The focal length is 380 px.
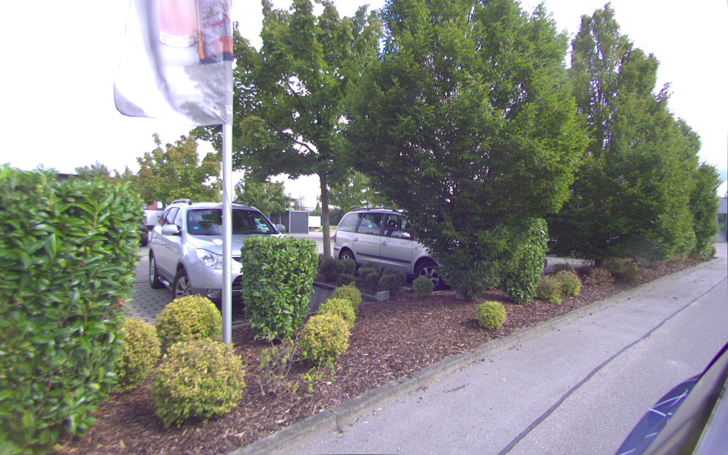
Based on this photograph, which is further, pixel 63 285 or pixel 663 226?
pixel 663 226

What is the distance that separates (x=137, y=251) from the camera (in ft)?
7.66

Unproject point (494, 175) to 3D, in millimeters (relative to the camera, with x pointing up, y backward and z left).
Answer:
(697, -5753, -2072)

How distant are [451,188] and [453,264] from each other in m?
1.15

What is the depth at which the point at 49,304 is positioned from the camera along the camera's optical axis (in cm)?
620

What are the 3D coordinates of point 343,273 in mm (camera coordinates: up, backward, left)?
(-1184, -9097, 370)

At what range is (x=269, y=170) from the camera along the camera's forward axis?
347 inches

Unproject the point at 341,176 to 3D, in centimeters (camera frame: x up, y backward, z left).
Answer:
(98, -825, 38)

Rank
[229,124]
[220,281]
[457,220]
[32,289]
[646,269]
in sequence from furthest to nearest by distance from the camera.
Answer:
[646,269] → [32,289] → [457,220] → [220,281] → [229,124]

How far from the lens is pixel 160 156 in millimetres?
18935

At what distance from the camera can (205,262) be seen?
511cm

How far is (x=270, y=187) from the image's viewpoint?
38134mm

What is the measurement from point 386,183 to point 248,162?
12.5ft

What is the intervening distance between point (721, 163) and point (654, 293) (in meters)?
11.3

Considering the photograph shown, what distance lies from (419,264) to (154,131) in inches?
811

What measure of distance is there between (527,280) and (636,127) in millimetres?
5546

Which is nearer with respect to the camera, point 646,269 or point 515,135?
point 515,135

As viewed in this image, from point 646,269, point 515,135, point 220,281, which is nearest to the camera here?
point 515,135

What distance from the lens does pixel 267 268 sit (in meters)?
4.09

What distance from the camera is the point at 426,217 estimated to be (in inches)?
209

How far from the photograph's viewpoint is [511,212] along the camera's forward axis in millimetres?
5317

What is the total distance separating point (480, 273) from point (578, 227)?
533cm
